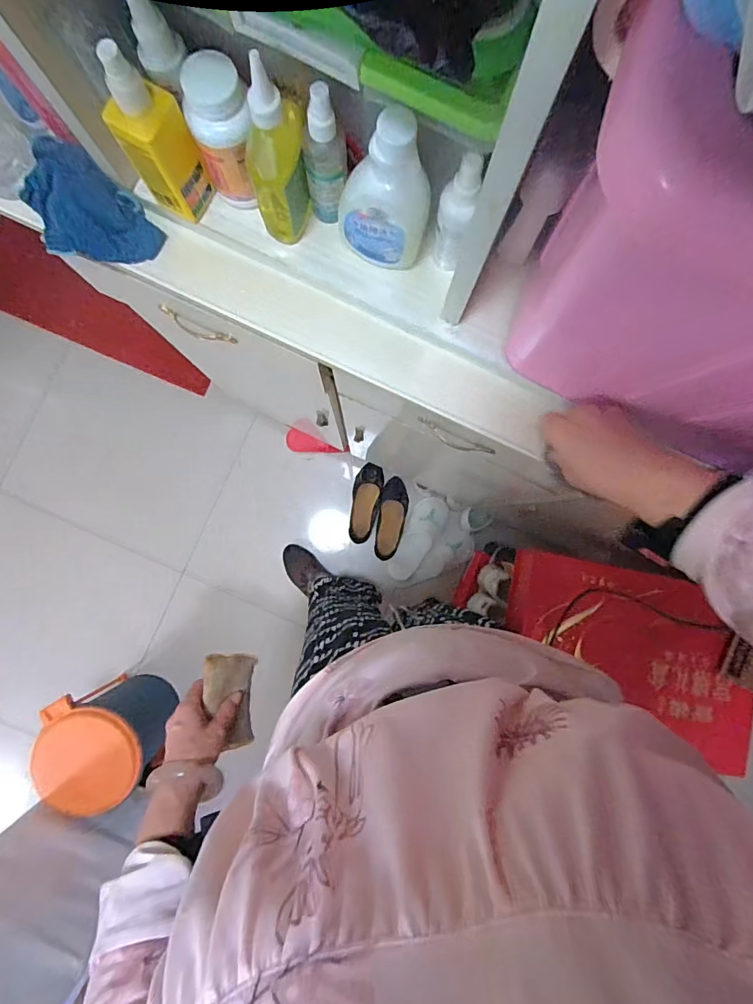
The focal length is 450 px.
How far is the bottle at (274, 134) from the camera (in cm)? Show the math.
Edge pixels: (258, 52), (273, 239)
Actual size ≈ 16.4 cm
Size in pixels = √((273 − 258)² + (239 − 52)²) = 188 px
Depth = focal length × actual size ÷ size in pixels = 450 × 16.4 ÷ 188 = 39.3 cm
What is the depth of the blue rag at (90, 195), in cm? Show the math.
Edge pixels: (32, 143), (155, 258)
Actual size ≈ 17.4 cm
Size in pixels = √((155 − 32)² + (258 − 143)²) = 168 px
Depth = focal length × actual size ÷ size in pixels = 450 × 17.4 ÷ 168 = 46.6 cm
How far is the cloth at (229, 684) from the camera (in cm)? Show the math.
Edge pixels: (231, 654), (227, 751)
Actual size ≈ 12.5 cm
Size in pixels = √((231 − 227)² + (751 − 654)²) = 97 px
Depth = focal length × actual size ÷ size in pixels = 450 × 12.5 ÷ 97 = 58.0 cm
